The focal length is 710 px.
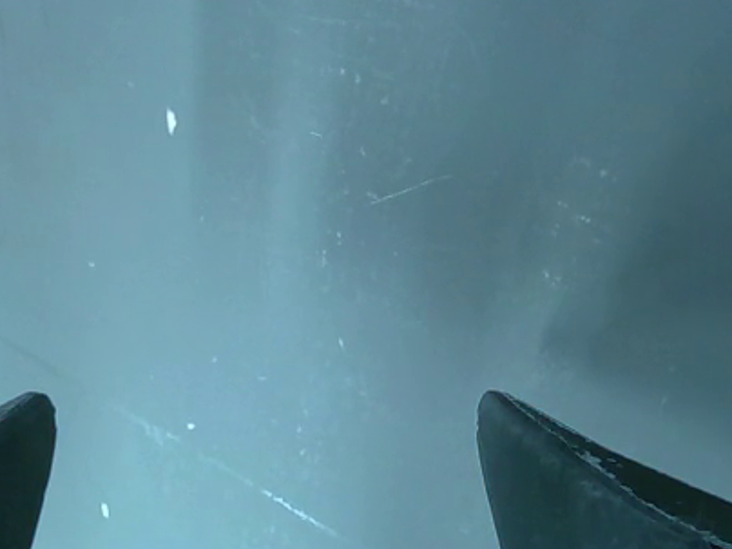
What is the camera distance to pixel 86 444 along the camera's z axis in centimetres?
28.5

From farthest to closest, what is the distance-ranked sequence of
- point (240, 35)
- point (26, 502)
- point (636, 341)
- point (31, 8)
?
point (31, 8) > point (240, 35) > point (636, 341) > point (26, 502)

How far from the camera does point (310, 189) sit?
0.604 feet

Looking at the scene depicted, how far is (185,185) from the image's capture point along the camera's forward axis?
0.205 metres

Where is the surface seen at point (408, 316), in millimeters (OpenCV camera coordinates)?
(10, 11, 183)

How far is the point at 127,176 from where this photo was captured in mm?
215

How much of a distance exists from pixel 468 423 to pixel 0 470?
0.376 ft

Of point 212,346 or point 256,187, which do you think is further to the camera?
point 212,346

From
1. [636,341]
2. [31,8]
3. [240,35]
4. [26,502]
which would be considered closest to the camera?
[26,502]

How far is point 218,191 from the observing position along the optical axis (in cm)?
20.0

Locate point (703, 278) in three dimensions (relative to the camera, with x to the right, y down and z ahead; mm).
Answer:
(65, 1, 146)

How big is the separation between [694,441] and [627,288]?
0.037 metres

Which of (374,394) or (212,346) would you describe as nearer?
(374,394)

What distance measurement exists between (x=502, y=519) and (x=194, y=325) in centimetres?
12.3

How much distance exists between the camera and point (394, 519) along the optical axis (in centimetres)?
21.0

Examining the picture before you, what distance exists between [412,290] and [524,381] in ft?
0.113

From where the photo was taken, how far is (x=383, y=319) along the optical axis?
187 millimetres

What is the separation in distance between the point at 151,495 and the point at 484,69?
0.209 metres

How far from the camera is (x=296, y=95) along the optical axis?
0.579ft

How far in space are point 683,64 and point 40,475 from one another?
14.3cm

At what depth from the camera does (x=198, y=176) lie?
20.2 centimetres

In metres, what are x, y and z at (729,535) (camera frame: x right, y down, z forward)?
(0.040, 0.029, 0.082)

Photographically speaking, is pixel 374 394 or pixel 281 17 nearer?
pixel 281 17
